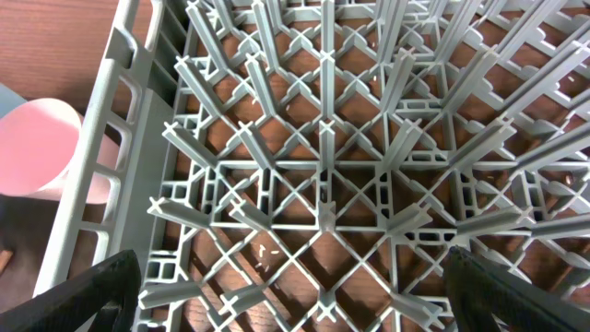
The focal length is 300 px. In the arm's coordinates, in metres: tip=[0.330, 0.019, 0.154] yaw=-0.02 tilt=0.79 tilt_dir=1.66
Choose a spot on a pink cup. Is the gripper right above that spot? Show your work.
Pink cup: pixel (41, 124)
Going straight down, the gripper lands at: (314, 275)
Error right in the picture ≈ -0.198 m
Error up in the picture ≈ 0.104 m
Picture right, in the arm's axes = (cos(yaw), sin(yaw)) = (cos(-0.02), sin(-0.02)) = (1.000, -0.020)
Picture up, in the arm's axes = (-sin(yaw), cos(yaw)) = (0.020, 1.000)
Move = error right · picture right + error up · picture up = -0.198 · (1.000, -0.020) + 0.104 · (0.020, 1.000) = (-0.196, 0.108) m
Goal = tip + move = (0.330, 0.019) + (-0.196, 0.108) = (0.134, 0.127) m
Length of the move = √((-0.196)² + 0.108²) = 0.224 m
Lined up (within 0.02 m)? 0.224 ≥ 0.02, so no
